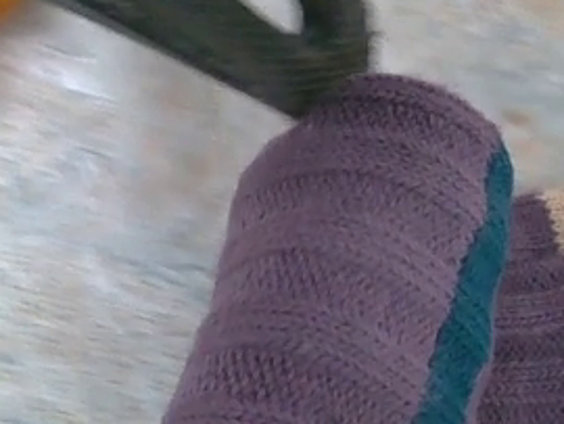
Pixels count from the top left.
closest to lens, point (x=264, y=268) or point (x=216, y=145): point (x=264, y=268)
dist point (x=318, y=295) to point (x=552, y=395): 0.042 m
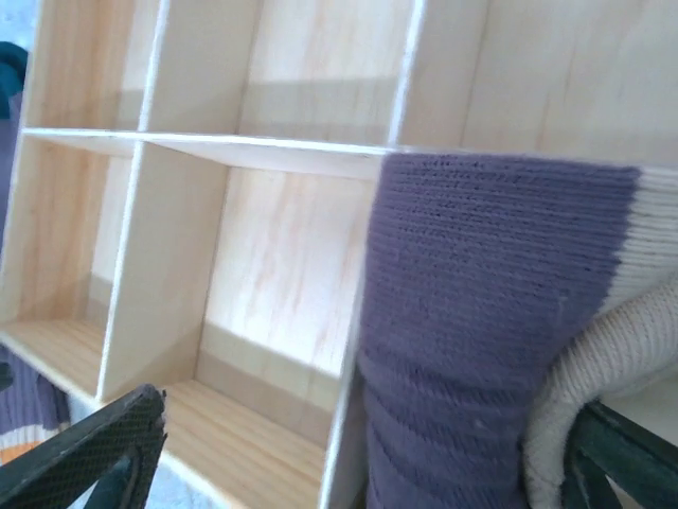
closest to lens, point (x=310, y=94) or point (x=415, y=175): point (x=415, y=175)
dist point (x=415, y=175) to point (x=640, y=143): 0.075 m
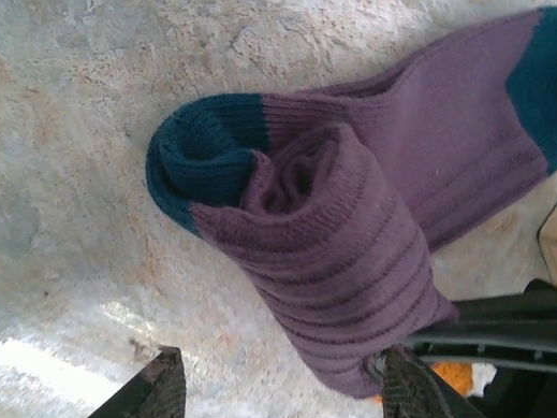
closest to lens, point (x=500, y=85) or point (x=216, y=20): point (x=216, y=20)
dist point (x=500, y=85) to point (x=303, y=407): 0.144 m
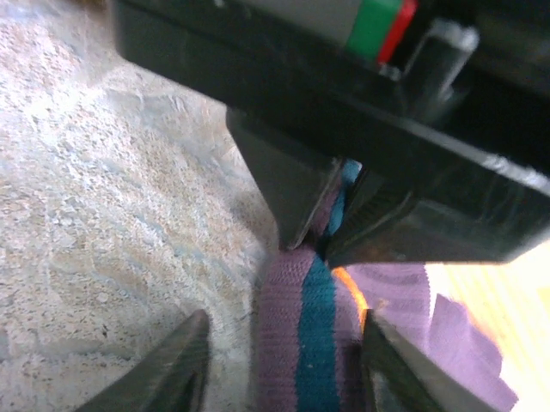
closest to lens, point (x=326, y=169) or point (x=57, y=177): point (x=326, y=169)
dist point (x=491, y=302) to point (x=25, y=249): 0.266 m
